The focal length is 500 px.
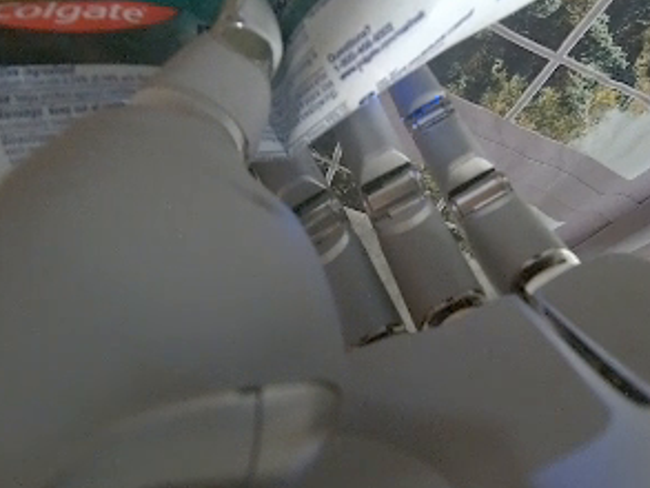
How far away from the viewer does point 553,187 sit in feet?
2.325

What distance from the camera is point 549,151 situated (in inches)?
25.74

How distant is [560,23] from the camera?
0.494m

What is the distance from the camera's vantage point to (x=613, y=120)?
57.0cm

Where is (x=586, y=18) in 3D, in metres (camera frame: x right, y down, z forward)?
(0.271, -0.214, 0.479)

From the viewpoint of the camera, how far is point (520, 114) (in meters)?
0.618

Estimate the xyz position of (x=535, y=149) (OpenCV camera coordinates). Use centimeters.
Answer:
(29.4, -12.1, 65.9)

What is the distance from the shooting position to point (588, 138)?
23.94 inches

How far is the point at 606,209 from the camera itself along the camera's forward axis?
27.85 inches

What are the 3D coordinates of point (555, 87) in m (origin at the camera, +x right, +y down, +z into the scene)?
(0.277, -0.172, 0.563)

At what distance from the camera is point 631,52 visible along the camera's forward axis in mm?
491

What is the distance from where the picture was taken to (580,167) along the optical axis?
657mm
